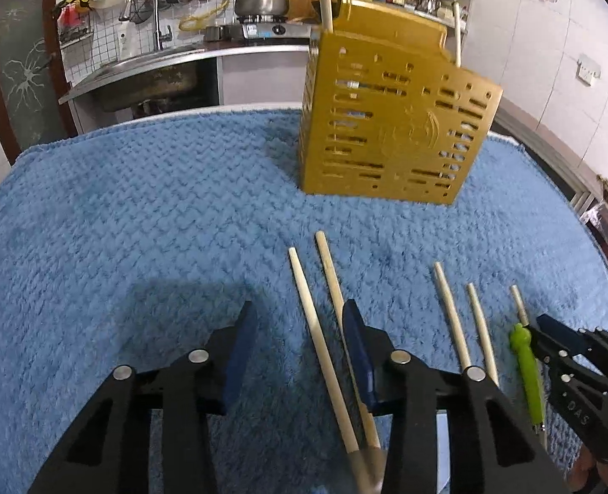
Is it the spot at pixel (272, 341) or the gold utensil holder at (392, 131) that's closer to the camera? Reply in plain English.
Answer: The spot at pixel (272, 341) is the nearer one.
For the plush blue towel at (130, 211) and the spot at pixel (279, 439), whose distance to the camera is larger? Reply in plain English.
Answer: I think the plush blue towel at (130, 211).
Guess how far the spot at pixel (503, 305) is from the lens. (Unit: millimeters) Reply in plain English.
Answer: Looks like 159 mm.
How far off is the spot at pixel (370, 48) from whoever took this picture? (Unit: millimeters) Reply in plain English.
Answer: Roughly 121 mm.
Find the depth of the spot at pixel (268, 109). (Unit: millimeters) Reply in plain English.
Answer: Roughly 310 mm from the viewpoint.
how far is it the spot at pixel (503, 305) to the gold utensil holder at (392, 131)
(Unit: millimeters) Reply in plain English.
Answer: About 162 mm.
